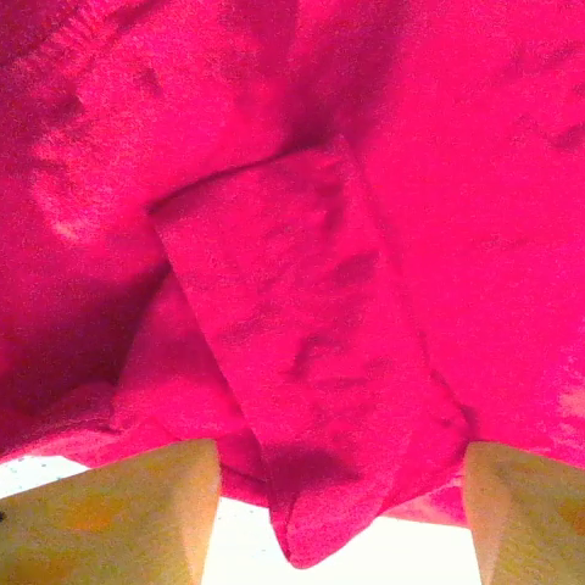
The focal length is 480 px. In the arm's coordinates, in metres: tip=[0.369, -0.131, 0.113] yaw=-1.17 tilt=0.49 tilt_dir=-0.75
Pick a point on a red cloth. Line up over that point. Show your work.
Red cloth: pixel (346, 240)
Spot straight below the gripper: (228, 321)
Offset right in the picture ≈ 0.047 m
Offset up in the picture ≈ 0.027 m
Picture right, in the arm's axes = (cos(yaw), sin(yaw)) = (cos(-1.17), sin(-1.17)) = (0.390, -0.921)
Picture up, in the arm's axes = (-sin(yaw), cos(yaw)) = (0.921, 0.390)
Move = offset right * picture right + offset up * picture up = 0.047 * (0.390, -0.921) + 0.027 * (0.921, 0.390) = (0.043, -0.033) m
New position = tip + move = (0.369, -0.131) + (0.043, -0.033) = (0.412, -0.164) m
Length of the move = sqrt(0.043^2 + (-0.033)^2) = 0.054 m
Lined up before the move (within 0.02 m)? 0.054 >= 0.02, so no
